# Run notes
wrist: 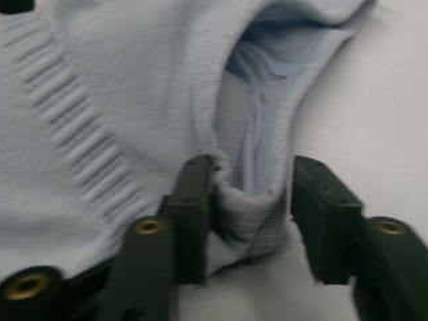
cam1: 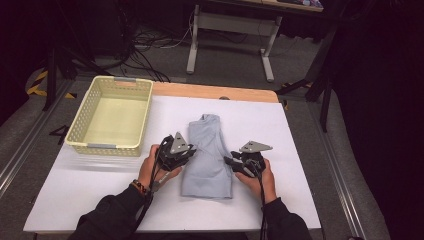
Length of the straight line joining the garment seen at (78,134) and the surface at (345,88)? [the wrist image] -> I get 13.5 centimeters.
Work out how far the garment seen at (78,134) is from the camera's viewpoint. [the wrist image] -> I'd estimate 9.5 centimeters.
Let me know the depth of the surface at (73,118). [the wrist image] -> Looks like 9.6 centimeters.
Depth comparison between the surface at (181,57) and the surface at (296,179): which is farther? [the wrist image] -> The farther one is the surface at (181,57).
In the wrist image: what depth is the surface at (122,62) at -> 10.0 centimeters from the camera.
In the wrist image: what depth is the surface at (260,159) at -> Close to 10.8 centimeters.
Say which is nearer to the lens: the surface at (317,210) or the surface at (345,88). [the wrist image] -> I'd say the surface at (317,210).
